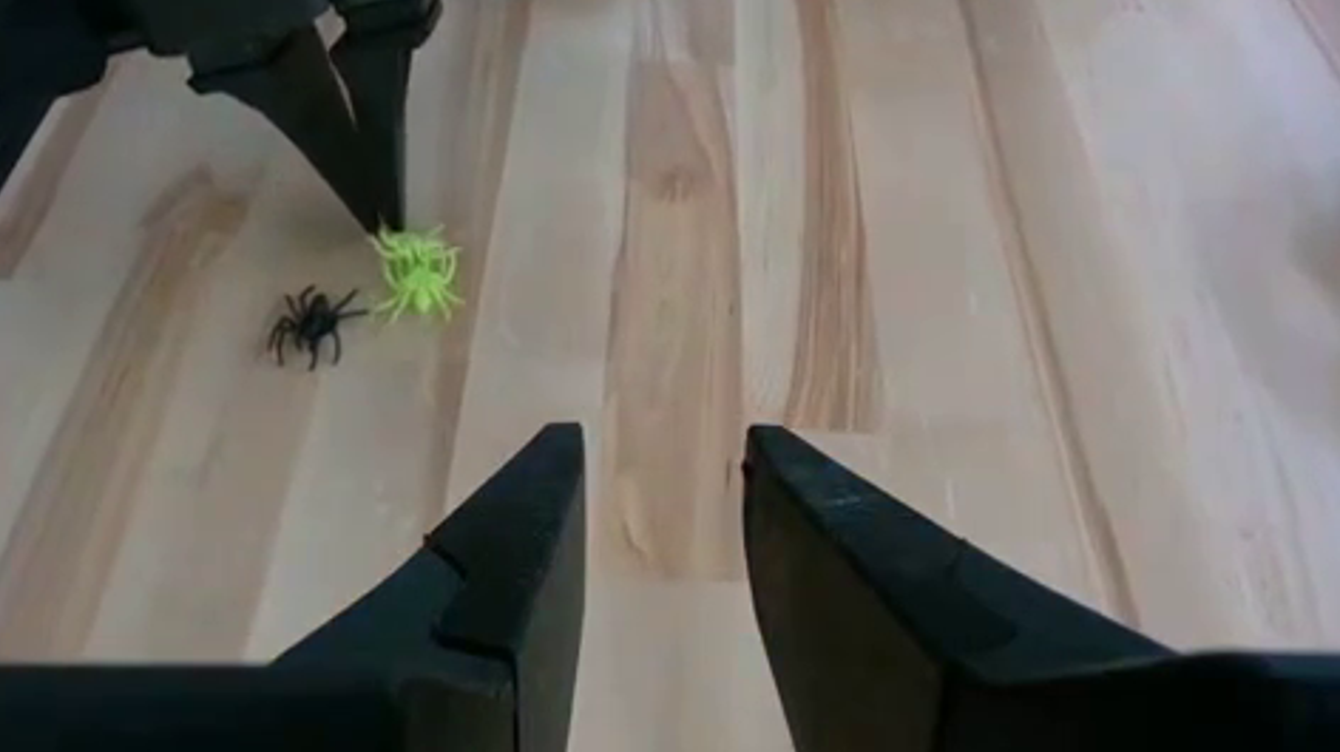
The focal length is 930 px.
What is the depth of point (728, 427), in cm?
28.0
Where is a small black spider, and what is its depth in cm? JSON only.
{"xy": [313, 316], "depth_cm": 30.4}
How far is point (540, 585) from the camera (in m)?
0.068
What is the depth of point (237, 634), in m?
0.245
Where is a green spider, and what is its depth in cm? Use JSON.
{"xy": [415, 251], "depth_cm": 31.8}
